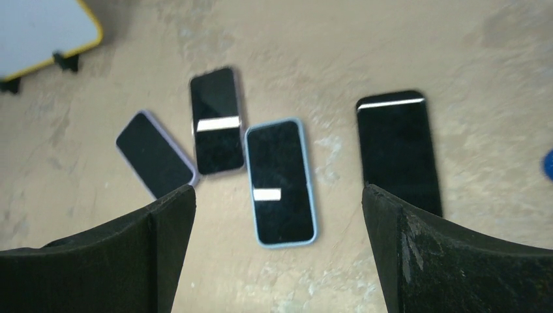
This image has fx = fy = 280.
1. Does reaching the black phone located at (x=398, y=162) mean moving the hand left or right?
To reach the black phone located at (x=398, y=162), the hand has to go right.
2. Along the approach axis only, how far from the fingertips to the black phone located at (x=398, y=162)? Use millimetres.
Measured along the approach axis, the fingertips are short of the black phone located at (x=398, y=162) by 106 mm.
